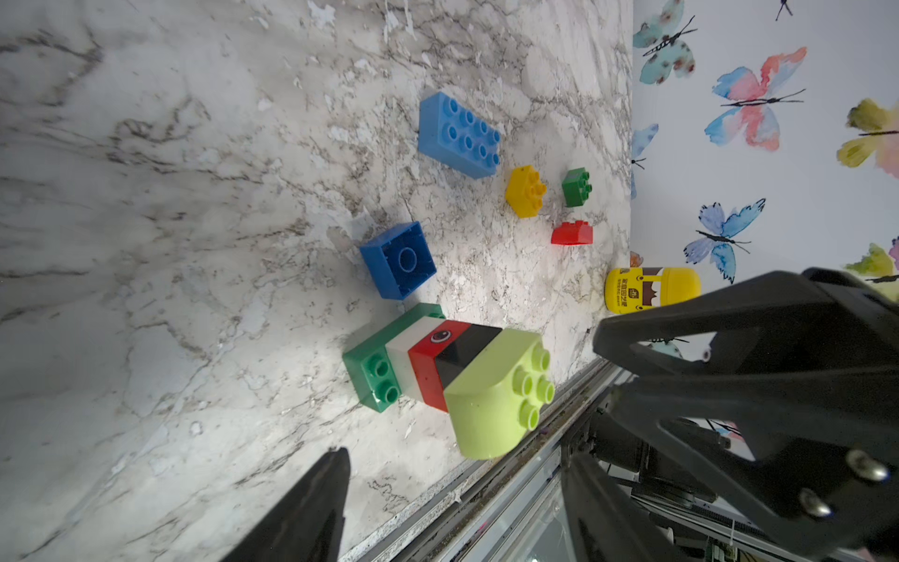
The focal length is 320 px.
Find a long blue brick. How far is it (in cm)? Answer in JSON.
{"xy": [459, 134], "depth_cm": 21.5}
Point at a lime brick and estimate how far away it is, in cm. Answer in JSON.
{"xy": [491, 394], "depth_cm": 11.6}
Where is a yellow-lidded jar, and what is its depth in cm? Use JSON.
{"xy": [652, 289], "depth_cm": 47.5}
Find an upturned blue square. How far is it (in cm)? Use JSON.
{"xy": [397, 261], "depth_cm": 17.6}
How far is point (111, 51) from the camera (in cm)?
10.9
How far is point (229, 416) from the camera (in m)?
0.137
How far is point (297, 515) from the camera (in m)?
0.069
